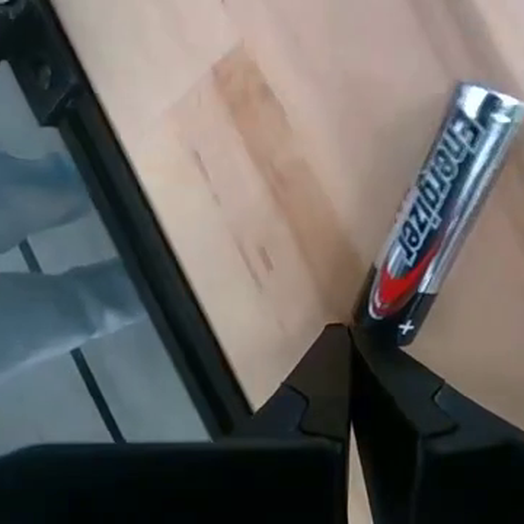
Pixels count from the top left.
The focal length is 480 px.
Q1. Whats the length of the loose silver battery at [440, 219]
I need it in centimetres. Roughly is fine.
A1. about 5 centimetres

Q2. Estimate the true distance between the loose silver battery at [440, 219] and the black frame rail at [155, 268]. I need it in centimetres. Roughly is fine.
A2. about 8 centimetres

Q3. nearer the camera? the loose silver battery at [440, 219] or the black frame rail at [155, 268]
A3. the loose silver battery

